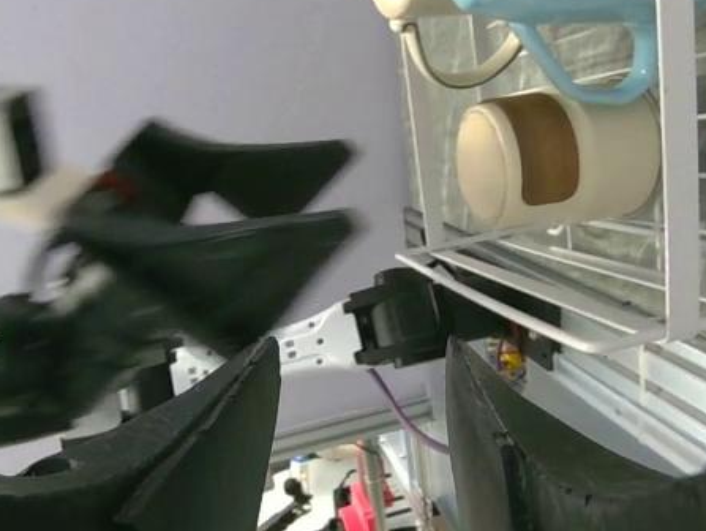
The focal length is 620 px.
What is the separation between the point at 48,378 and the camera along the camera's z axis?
1.041 ft

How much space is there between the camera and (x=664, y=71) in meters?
0.208

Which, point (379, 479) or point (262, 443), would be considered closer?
point (262, 443)

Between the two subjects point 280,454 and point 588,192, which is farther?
point 280,454

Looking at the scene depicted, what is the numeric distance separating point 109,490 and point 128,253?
206 millimetres

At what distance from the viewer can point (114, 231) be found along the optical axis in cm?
25.2

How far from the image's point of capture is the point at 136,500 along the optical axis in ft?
0.222

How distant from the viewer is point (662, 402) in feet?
1.308

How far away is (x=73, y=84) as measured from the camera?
732 millimetres

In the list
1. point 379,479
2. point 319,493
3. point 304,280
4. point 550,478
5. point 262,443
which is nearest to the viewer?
point 550,478

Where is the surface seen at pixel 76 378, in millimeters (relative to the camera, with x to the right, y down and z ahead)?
(-144, 59, 329)

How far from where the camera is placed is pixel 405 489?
45.32 inches

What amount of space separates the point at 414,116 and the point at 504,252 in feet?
0.652

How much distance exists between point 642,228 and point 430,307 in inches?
8.16

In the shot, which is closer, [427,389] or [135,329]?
[135,329]

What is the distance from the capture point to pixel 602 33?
0.398 meters

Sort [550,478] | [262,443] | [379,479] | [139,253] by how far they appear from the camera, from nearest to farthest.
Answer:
[550,478], [262,443], [139,253], [379,479]

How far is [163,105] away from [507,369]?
0.505 m

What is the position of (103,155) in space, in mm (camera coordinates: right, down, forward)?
(-297, -131, 755)

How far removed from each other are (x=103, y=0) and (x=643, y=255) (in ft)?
2.117

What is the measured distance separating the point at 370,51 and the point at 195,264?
0.606m

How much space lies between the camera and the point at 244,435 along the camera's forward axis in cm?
11.3

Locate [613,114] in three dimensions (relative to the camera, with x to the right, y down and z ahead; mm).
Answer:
(124, -72, 289)
